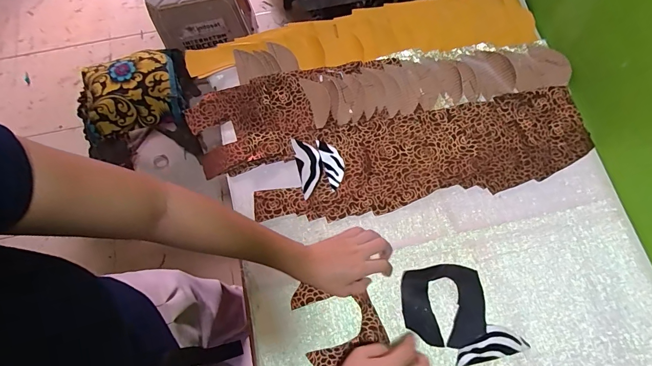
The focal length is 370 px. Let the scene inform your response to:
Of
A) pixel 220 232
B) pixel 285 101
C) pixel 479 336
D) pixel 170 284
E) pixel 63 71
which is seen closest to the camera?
pixel 220 232

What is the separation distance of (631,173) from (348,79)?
467 millimetres

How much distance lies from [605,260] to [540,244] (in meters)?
0.09

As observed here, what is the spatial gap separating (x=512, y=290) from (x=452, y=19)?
49.2 cm

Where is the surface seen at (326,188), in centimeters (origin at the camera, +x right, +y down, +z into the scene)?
(0.0, 0.9, 59.3)

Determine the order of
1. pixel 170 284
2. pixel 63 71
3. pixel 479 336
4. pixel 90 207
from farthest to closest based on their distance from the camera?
pixel 63 71 > pixel 170 284 > pixel 479 336 > pixel 90 207

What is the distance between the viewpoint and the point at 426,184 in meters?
0.59

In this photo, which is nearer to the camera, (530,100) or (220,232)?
(220,232)

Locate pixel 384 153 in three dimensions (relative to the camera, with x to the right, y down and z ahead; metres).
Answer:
(0.097, -0.050, 0.611)

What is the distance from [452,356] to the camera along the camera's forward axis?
51.4 cm

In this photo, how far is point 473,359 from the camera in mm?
512

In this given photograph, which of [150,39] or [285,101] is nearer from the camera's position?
[285,101]

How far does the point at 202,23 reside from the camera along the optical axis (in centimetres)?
126.5

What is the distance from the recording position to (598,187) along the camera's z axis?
23.06 inches

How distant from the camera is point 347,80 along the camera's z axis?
2.131 feet

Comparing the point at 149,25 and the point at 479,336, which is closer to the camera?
the point at 479,336

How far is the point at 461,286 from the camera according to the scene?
1.779 feet

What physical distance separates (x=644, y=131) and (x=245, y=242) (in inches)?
22.77

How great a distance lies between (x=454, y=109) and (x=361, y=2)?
0.993ft

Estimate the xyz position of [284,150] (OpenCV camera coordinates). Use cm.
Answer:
(-6.9, -5.6, 61.6)

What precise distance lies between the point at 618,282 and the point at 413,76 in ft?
1.47

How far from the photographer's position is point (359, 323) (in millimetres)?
531

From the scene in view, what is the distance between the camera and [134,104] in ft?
3.66
